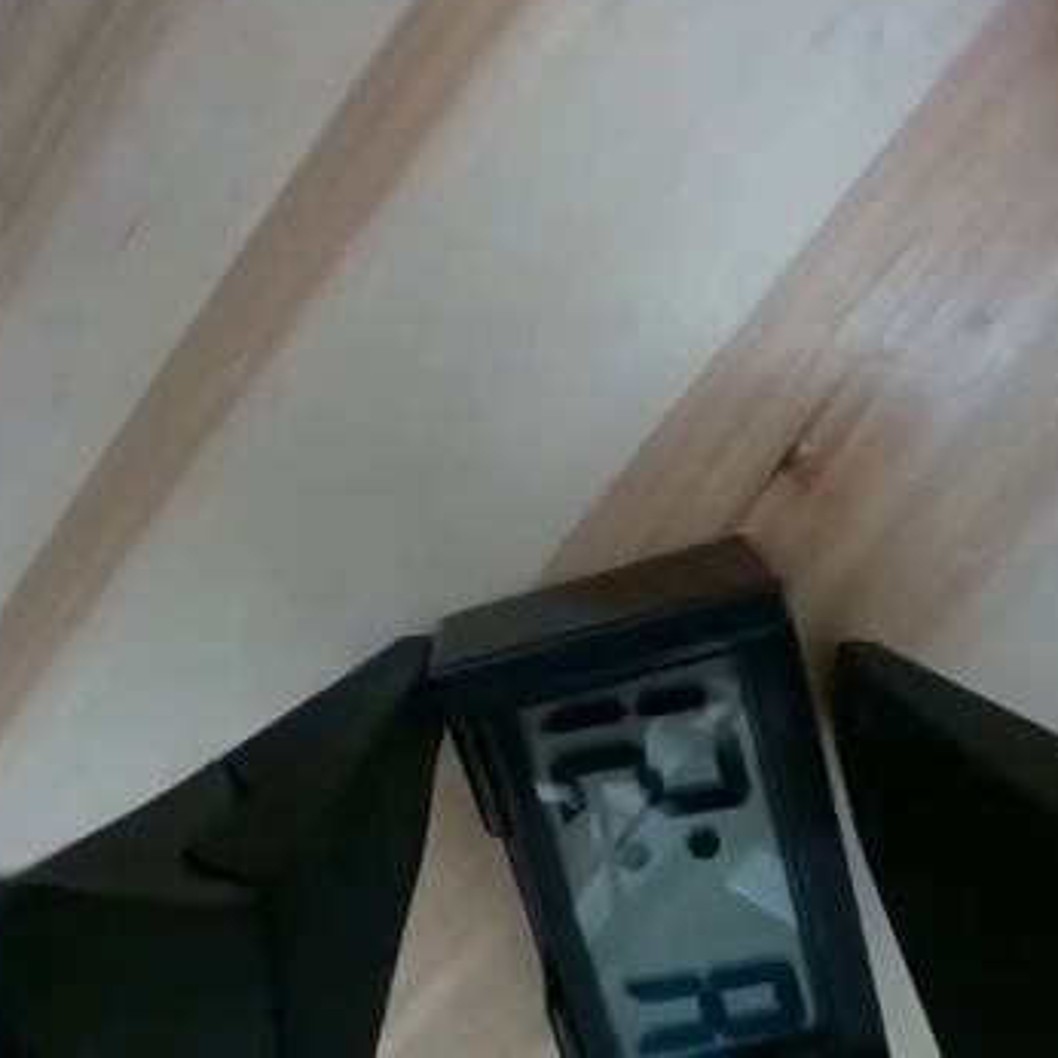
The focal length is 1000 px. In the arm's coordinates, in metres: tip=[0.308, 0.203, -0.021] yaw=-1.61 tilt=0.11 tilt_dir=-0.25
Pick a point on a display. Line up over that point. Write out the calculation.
Display: pixel (649, 799)
Where the gripper would land: (638, 685)
Gap right in the image ≈ -0.002 m
Gap up in the image ≈ 0.001 m
Image right, in the arm's axes = (cos(yaw), sin(yaw)) = (cos(-1.61), sin(-1.61)) = (-0.039, -0.999)
Image up, in the arm's axes = (-sin(yaw), cos(yaw)) = (0.999, -0.039)
Move = gap right · image right + gap up · image up = -0.002 · (-0.039, -0.999) + 0.001 · (0.999, -0.039) = (0.001, 0.002) m
Goal = tip + move = (0.308, 0.203) + (0.001, 0.002) = (0.309, 0.205) m
Distance to move = √(0.001² + 0.002²) = 0.002 m
Lined up already (within 0.02 m)? 0.002 < 0.02, so yes
